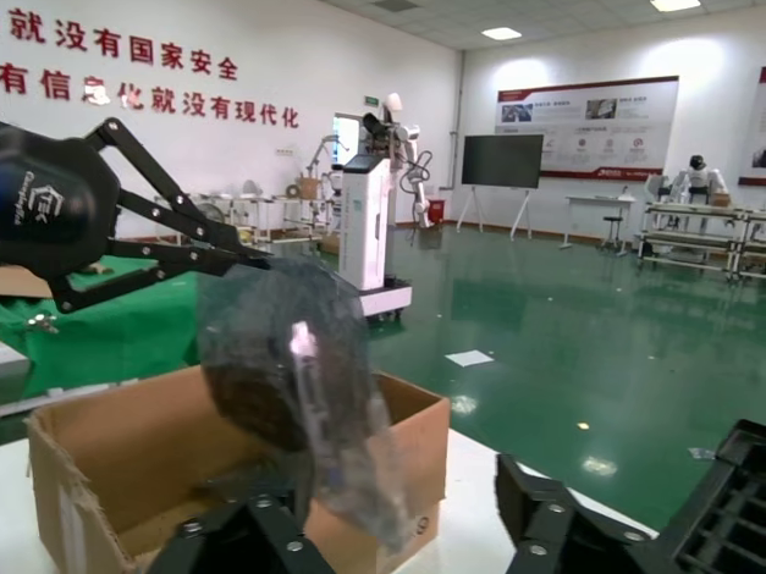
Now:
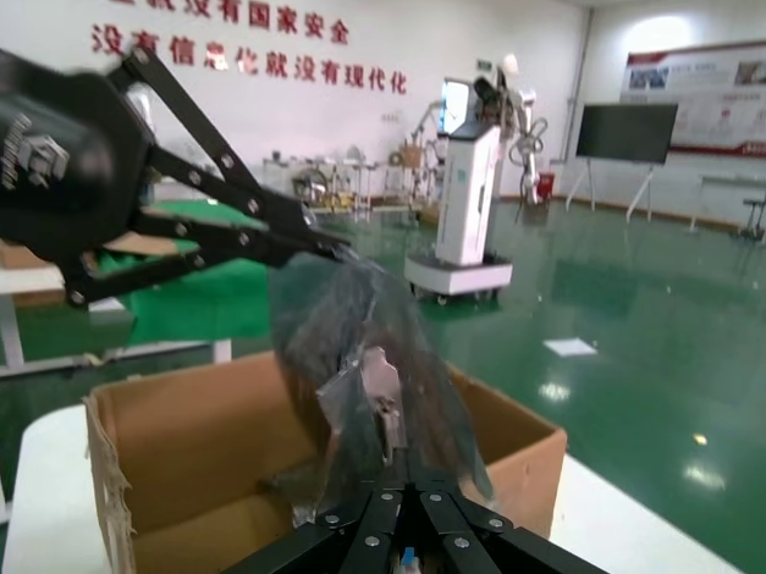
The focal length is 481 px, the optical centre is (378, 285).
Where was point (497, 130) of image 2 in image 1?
[387, 161]
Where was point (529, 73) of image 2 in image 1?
[413, 109]
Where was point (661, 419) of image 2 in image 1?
[551, 413]
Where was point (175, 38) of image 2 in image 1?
[47, 72]
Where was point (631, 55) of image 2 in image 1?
[500, 93]
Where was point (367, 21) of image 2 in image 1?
[254, 57]
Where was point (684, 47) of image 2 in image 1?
[543, 86]
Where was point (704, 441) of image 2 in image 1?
[586, 427]
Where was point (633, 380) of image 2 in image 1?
[526, 381]
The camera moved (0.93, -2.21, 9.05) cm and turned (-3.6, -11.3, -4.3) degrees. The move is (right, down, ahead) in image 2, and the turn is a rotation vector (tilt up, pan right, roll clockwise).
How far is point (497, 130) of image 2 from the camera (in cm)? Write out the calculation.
Same point in image 1: (387, 161)
Lens distortion: small
Corrected for the turn = (387, 161) rotated by (3.6, 11.3, 4.3) degrees = (496, 129)
Disparity in x = 496 - 497 = -1 px, too small to triangulate
Estimated depth ~ 306.5 cm
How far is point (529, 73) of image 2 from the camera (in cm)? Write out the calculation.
Same point in image 1: (413, 109)
Lens distortion: small
Corrected for the turn = (413, 109) rotated by (3.6, 11.3, 4.3) degrees = (529, 73)
Disparity in x = 529 - 529 = 0 px, too small to triangulate
Estimated depth ~ 712.3 cm
